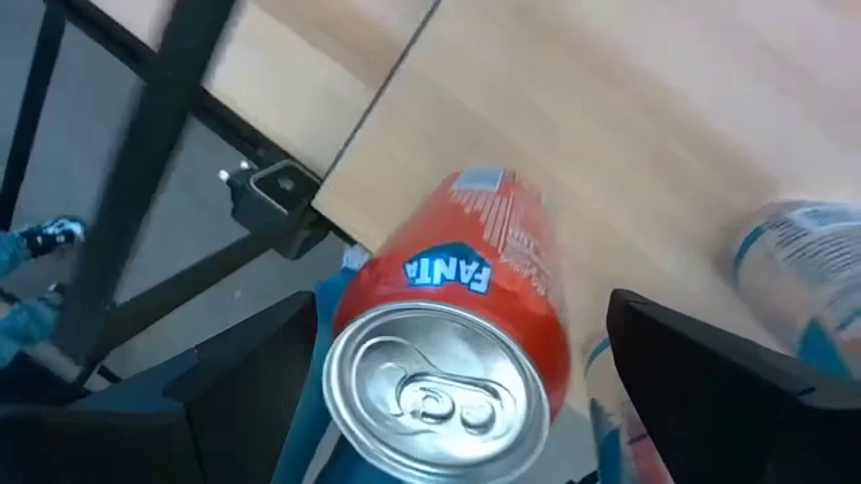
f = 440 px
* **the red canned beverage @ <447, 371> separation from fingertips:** 15 millimetres
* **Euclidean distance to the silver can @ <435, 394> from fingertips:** 22 millimetres
